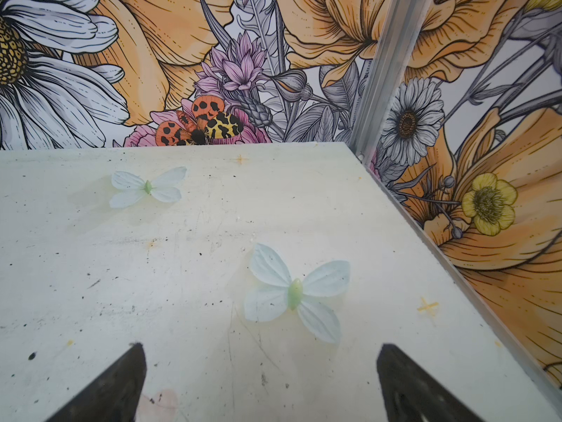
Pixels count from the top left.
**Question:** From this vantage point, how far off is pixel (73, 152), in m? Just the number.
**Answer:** 0.359

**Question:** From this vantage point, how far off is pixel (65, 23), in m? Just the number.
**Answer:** 0.293

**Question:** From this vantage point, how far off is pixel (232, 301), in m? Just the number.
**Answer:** 0.209

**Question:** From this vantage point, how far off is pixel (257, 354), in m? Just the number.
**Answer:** 0.180

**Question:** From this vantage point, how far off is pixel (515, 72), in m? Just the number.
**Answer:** 0.265

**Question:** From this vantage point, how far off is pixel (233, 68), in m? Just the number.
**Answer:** 0.373

